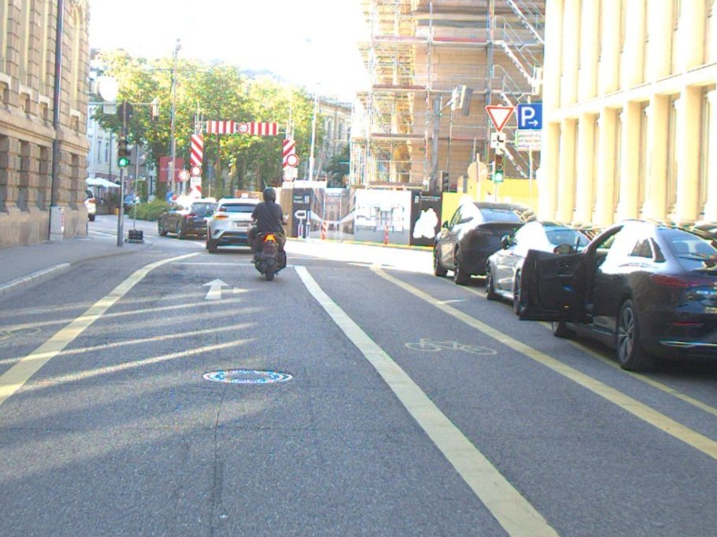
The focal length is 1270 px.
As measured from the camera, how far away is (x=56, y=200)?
3854 cm

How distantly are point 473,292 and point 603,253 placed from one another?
803 cm

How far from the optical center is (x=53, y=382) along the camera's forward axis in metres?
10.5

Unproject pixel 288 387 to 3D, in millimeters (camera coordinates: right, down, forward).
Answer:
(-575, 925, 10433)

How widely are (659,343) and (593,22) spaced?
22202mm

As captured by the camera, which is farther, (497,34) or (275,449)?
(497,34)

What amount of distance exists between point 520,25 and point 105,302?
135ft

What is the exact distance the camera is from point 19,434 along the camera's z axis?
826 cm

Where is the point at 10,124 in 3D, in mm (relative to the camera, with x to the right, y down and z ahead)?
(-8506, -3348, 30448)

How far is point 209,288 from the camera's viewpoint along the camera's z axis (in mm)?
21438

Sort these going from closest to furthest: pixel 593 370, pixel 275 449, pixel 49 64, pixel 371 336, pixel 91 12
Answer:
pixel 275 449, pixel 593 370, pixel 371 336, pixel 49 64, pixel 91 12

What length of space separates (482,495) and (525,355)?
22.3 ft

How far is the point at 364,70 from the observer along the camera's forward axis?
66.1 m

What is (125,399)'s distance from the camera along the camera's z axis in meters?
9.68

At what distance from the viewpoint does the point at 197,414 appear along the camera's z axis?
913cm

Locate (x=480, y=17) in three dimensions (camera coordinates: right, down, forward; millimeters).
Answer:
(5400, -10620, 56515)

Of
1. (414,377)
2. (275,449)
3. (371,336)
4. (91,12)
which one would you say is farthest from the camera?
(91,12)

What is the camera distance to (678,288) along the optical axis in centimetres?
1240

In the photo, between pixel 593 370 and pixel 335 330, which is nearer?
pixel 593 370

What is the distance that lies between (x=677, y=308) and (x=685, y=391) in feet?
3.47

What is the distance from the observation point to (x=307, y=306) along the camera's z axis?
18513 millimetres

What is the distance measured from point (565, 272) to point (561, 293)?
237mm
